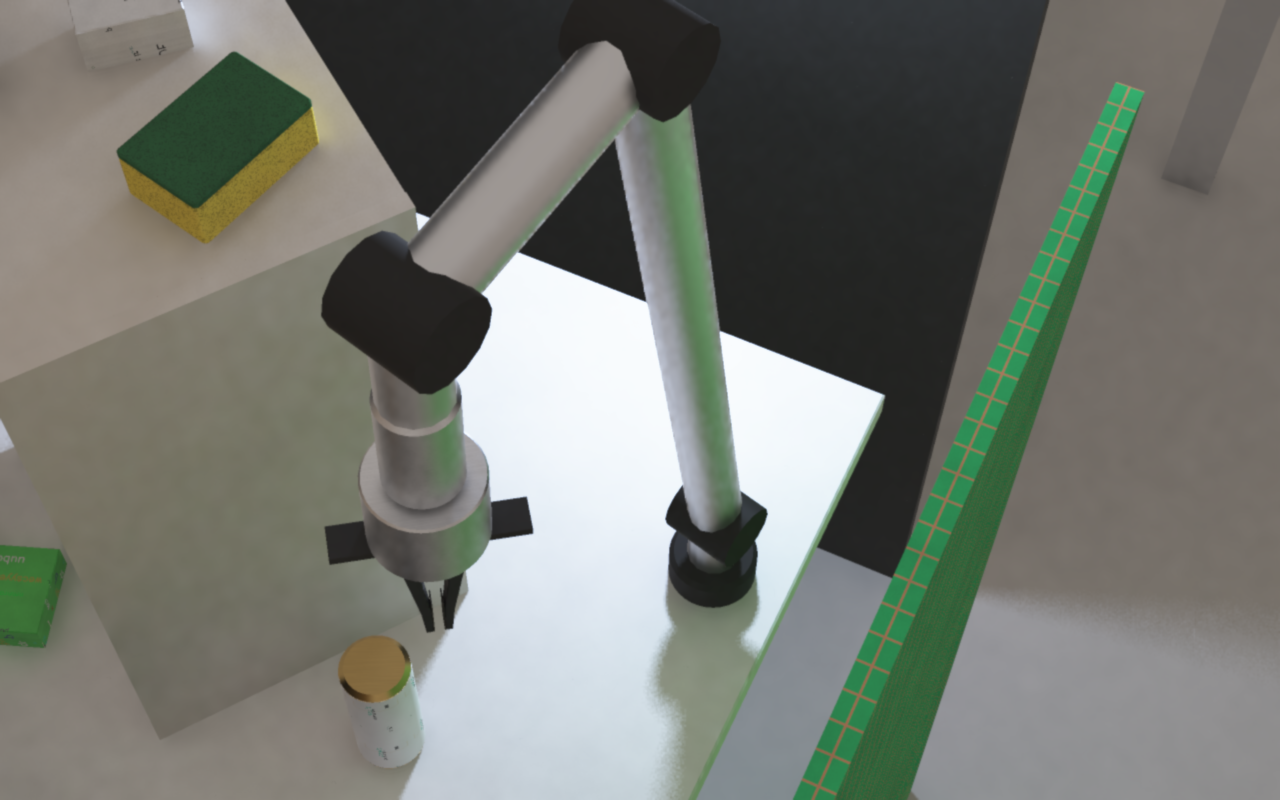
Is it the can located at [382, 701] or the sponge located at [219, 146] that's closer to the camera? sponge
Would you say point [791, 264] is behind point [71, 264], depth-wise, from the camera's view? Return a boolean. True
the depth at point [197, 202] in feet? 3.8
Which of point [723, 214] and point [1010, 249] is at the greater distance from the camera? point [1010, 249]
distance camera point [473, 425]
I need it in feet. 5.6
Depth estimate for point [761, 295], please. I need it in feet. 7.2
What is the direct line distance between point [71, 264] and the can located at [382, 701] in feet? 1.4
